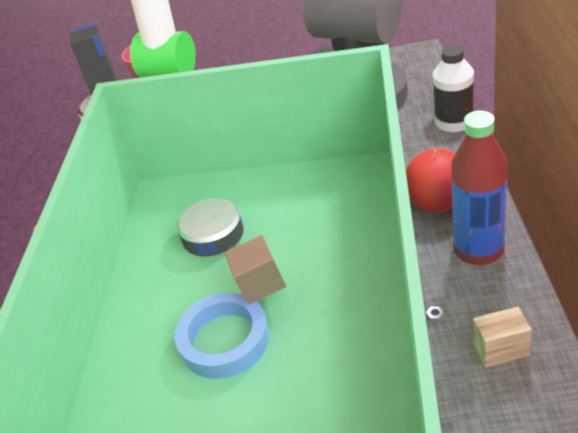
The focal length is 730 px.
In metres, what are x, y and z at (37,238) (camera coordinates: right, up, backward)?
(-0.268, -0.024, -0.780)

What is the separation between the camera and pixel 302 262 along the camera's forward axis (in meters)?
0.923

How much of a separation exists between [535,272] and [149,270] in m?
0.481

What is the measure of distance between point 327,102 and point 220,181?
7.79 inches

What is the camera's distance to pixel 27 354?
28.67 inches

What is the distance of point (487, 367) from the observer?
2.514 ft

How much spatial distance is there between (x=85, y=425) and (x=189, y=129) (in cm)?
43.8

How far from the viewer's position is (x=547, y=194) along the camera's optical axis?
114.4 cm

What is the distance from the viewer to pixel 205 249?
0.944 metres

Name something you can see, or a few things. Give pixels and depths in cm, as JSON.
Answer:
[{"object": "can", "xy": [210, 227], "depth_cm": 94.8}, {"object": "bottle", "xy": [479, 193], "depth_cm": 79.9}, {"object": "nut", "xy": [434, 311], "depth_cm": 82.8}, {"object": "block", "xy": [501, 336], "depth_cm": 73.9}]

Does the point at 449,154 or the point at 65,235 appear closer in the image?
the point at 65,235

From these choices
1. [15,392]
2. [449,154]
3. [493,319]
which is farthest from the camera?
[449,154]

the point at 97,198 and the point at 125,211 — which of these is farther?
the point at 125,211

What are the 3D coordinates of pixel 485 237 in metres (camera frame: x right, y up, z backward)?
(0.226, -0.024, -0.842)

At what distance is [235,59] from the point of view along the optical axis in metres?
2.900

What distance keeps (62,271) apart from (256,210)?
0.954 feet

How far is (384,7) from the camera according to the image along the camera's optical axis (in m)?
1.029

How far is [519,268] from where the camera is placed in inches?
33.82
